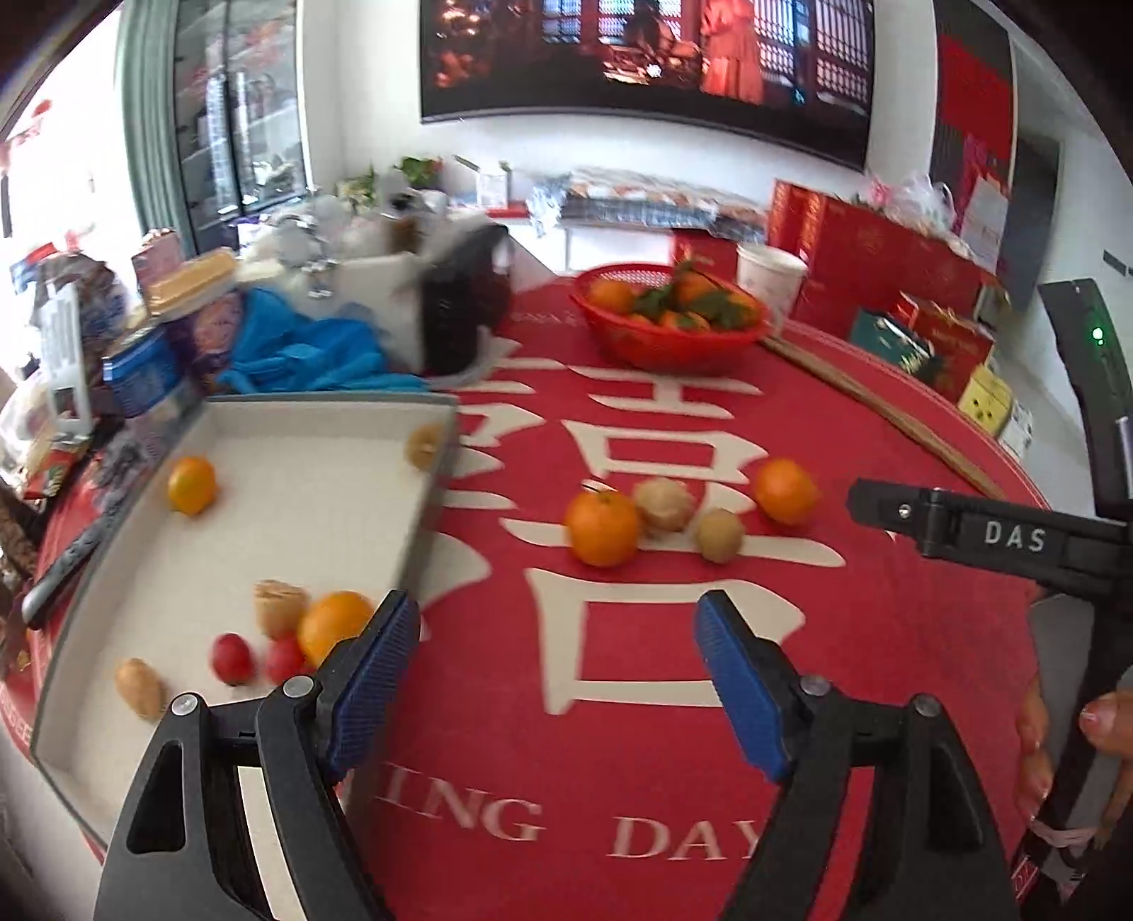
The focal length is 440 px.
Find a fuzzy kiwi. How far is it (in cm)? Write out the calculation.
Pixel: (719, 534)
Edge pixels: (707, 560), (731, 512)
Apparent size = √((731 − 707)² + (560 − 512)²) = 54 px
True size ≈ 2.5 cm
Depth = focal length × true size / apparent size = 440 × 2.5 / 54 = 20.4 cm
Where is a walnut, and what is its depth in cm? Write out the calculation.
Pixel: (664, 505)
Edge pixels: (653, 478), (680, 531)
Apparent size = √((680 − 653)² + (531 − 478)²) = 59 px
True size ≈ 2.9 cm
Depth = focal length × true size / apparent size = 440 × 2.9 / 59 = 21.6 cm
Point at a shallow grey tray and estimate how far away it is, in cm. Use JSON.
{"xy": [424, 524], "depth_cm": 19.0}
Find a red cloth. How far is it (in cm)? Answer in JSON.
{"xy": [884, 637], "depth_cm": 16.6}
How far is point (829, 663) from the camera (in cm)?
16.1
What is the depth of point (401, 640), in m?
0.099
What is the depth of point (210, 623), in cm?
16.1
